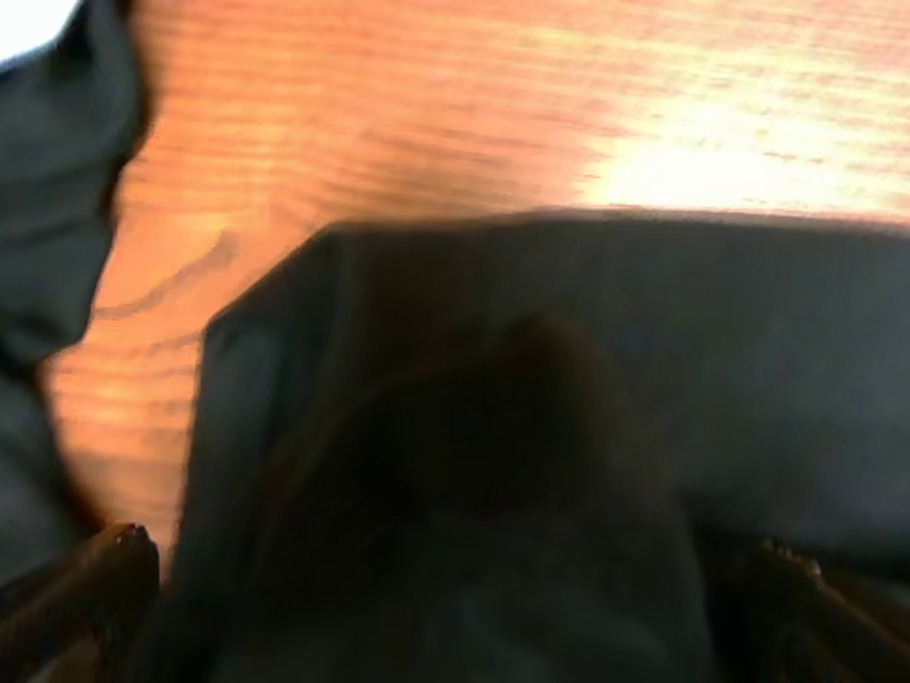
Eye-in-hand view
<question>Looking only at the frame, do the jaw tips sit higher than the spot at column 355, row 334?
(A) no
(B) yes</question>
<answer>(A) no</answer>
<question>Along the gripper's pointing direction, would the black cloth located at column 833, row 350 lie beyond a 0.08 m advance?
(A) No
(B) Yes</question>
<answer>(A) No</answer>
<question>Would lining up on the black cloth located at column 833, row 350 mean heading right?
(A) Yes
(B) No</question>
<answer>(A) Yes</answer>
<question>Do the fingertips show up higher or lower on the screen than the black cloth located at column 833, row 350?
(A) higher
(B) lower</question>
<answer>(B) lower</answer>
